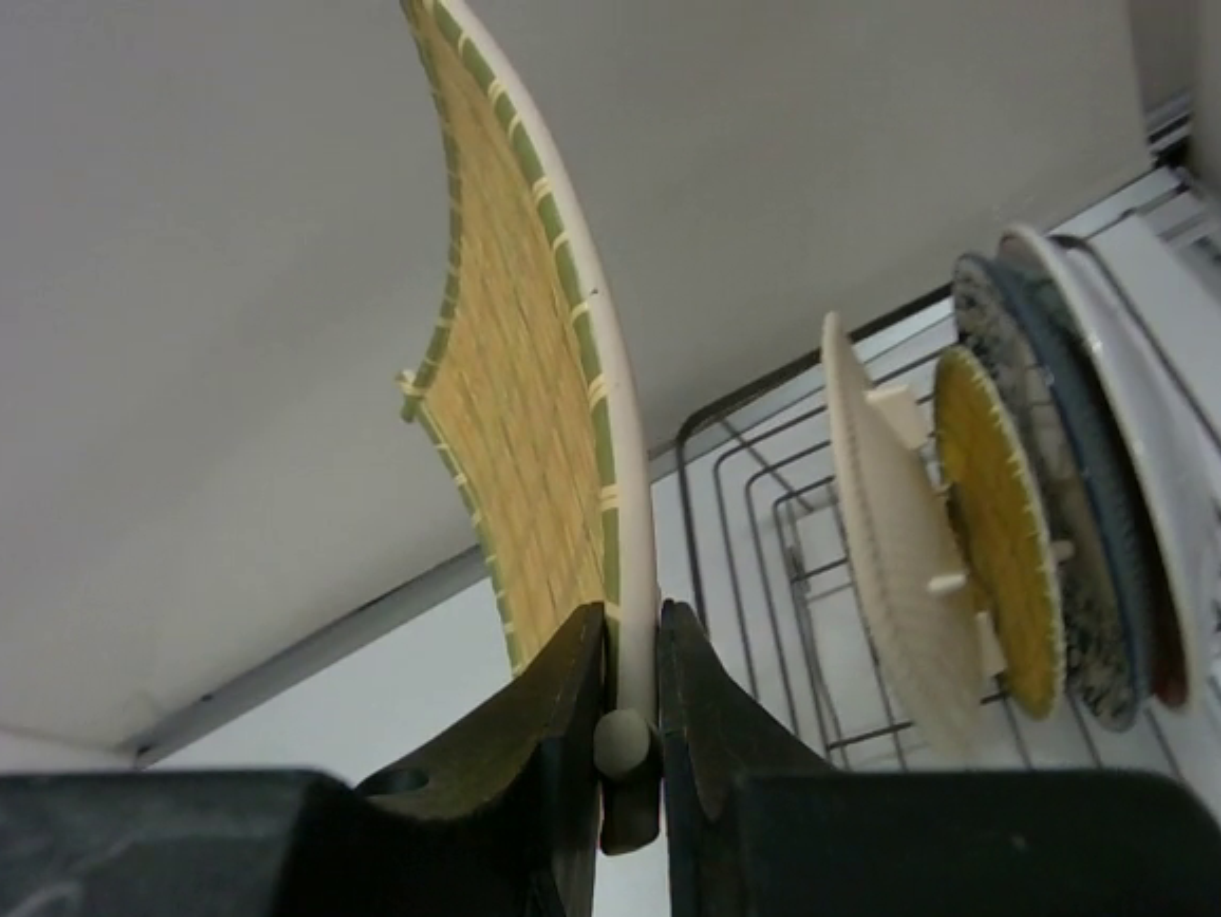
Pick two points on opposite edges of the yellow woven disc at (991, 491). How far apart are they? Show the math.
True span ≈ 16.3 cm
Edges: (947, 348), (1056, 702)
Span in the image = √((1056 - 947)² + (702 - 348)²) = 370 px
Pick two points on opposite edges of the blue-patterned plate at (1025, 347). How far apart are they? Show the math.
True span ≈ 16.6 cm
Edges: (1003, 265), (1140, 702)
Span in the image = √((1140 - 1003)² + (702 - 265)²) = 458 px
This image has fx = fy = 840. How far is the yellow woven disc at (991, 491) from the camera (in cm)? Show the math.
Depth = focal length × true span / span in the image = 840 × 16.3 / 370 = 37.0 cm
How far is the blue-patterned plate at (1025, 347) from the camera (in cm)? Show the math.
Depth = focal length × true span / span in the image = 840 × 16.6 / 458 = 30.4 cm
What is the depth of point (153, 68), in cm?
41.4
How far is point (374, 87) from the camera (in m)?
0.439
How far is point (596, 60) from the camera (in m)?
0.446
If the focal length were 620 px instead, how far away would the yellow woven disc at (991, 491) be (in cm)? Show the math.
Depth = focal length × true span / span in the image = 620 × 16.3 / 370 = 27.3 cm
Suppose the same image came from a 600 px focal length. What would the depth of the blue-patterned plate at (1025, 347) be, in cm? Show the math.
Depth = focal length × true span / span in the image = 600 × 16.6 / 458 = 21.7 cm
